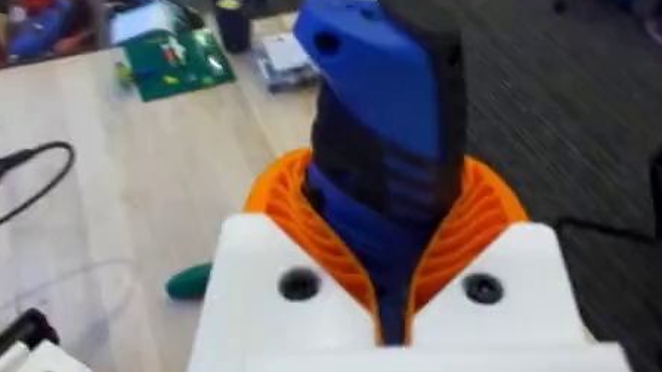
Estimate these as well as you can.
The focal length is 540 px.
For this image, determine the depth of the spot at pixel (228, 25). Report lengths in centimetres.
Somewhere near 104.2cm.
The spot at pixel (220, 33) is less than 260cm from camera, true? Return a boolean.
true
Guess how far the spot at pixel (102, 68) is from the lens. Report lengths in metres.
The spot at pixel (102, 68) sits about 1.051m away.
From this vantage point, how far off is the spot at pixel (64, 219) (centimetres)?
Roughly 81.0cm from the viewpoint.
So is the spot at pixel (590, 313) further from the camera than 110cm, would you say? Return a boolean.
true
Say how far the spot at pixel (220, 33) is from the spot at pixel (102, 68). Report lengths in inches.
Somewhere around 9.0in.
